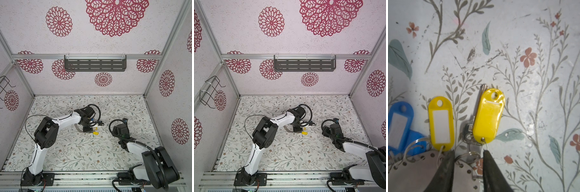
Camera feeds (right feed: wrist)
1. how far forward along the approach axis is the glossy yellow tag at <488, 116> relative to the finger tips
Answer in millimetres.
Something like 16 millimetres.
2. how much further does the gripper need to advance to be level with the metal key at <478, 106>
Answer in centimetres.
2.2 centimetres or so.
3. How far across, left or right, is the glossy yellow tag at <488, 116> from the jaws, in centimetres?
Roughly 1.9 centimetres to the right.
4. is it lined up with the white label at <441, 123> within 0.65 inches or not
no
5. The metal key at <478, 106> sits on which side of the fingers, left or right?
For the metal key at <478, 106>, it's right.
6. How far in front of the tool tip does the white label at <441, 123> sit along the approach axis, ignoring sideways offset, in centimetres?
The white label at <441, 123> is 1.8 centimetres ahead.
